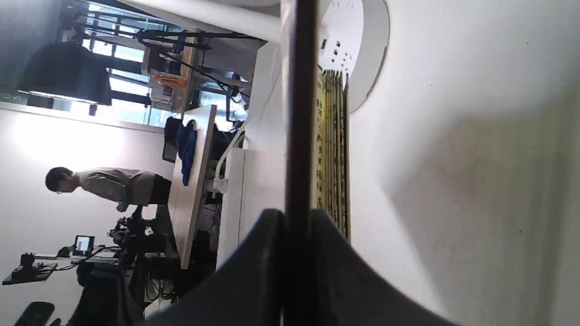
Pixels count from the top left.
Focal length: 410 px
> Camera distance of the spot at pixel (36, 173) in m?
Approximately 3.55 m.
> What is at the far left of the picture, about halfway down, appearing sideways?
A person
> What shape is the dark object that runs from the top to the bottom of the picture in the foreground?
Long, straight and narrow
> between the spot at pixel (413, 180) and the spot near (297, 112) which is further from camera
The spot at pixel (413, 180).
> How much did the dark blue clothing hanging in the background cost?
The photo doesn't show what the clothing cost, so I can't tell.
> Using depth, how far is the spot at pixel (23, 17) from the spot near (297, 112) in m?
Approximately 5.18 m.
